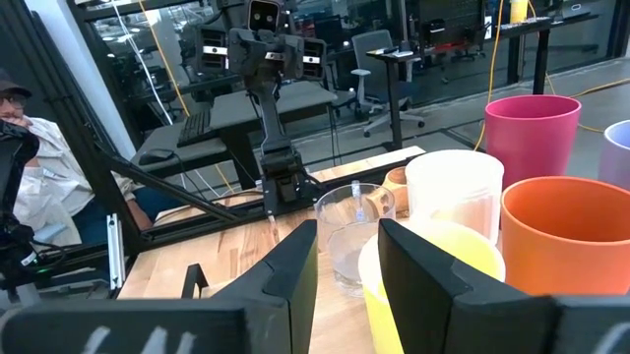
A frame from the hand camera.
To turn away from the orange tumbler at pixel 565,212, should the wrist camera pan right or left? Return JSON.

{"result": "left"}

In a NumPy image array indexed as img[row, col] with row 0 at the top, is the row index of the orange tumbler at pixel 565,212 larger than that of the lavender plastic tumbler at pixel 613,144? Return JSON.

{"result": "yes"}

